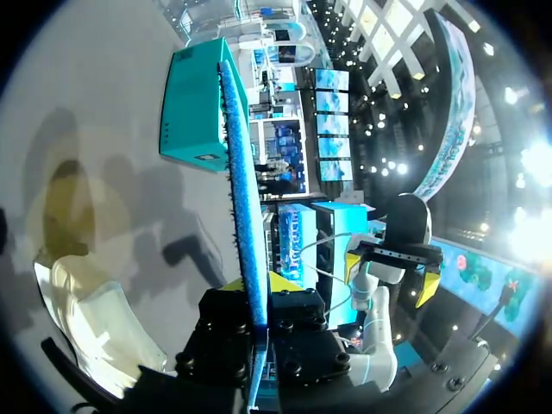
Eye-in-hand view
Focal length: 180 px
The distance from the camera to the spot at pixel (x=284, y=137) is 6530 millimetres.
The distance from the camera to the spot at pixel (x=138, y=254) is 246 millimetres.
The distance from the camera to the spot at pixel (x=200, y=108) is 307 millimetres.
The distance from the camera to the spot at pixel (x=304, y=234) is 2659 millimetres.
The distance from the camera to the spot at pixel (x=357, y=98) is 5896 millimetres.
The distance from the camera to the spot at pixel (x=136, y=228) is 251 millimetres.
